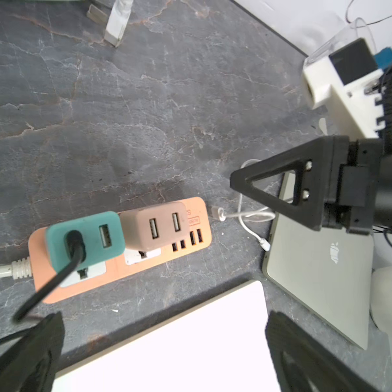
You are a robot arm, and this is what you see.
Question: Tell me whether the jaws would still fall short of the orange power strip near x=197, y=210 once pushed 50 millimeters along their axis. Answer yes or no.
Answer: Yes.

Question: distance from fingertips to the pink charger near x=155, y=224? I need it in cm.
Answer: Approximately 6.2 centimeters.

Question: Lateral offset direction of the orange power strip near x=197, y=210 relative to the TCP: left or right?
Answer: Right.

